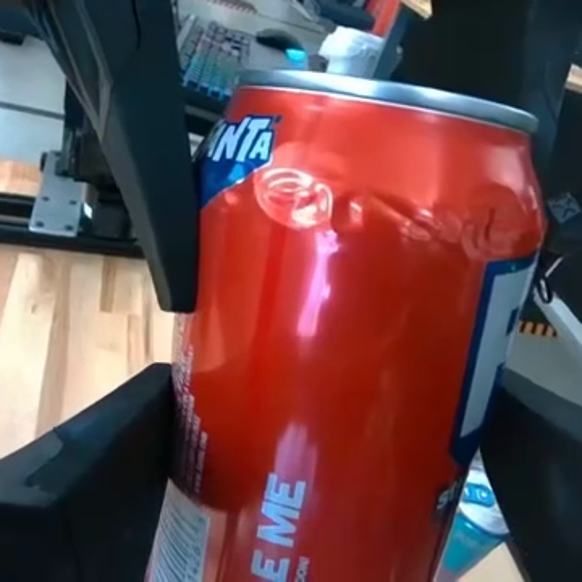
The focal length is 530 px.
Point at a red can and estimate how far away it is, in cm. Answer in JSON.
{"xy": [372, 210], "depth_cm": 7.0}
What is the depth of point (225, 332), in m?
0.080
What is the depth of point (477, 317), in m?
0.077
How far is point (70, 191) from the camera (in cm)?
64.4
